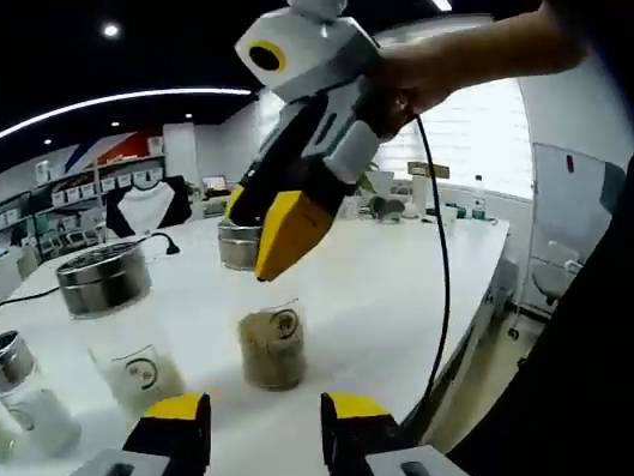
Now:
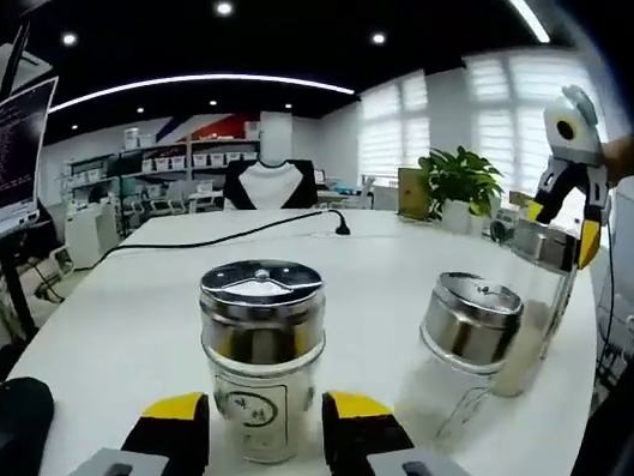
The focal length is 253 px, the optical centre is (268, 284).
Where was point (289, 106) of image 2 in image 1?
[189, 115]
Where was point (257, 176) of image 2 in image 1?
[133, 201]
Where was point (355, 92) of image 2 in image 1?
[252, 92]
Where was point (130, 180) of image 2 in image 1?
[43, 217]
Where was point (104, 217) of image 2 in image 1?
[26, 259]
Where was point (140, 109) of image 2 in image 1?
[48, 141]
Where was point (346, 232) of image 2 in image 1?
[176, 250]
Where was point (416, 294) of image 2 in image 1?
[166, 314]
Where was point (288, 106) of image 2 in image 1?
[188, 115]
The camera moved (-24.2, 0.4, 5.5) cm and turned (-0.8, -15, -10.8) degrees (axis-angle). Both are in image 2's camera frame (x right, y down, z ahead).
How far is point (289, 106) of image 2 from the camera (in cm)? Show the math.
Match in image 1: (189, 115)
Lens distortion: too large to triangulate
Estimated depth ≈ 436.8 cm
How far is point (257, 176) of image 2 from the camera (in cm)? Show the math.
Match in image 1: (133, 201)
Lens distortion: too large to triangulate
Estimated depth ≈ 122.0 cm
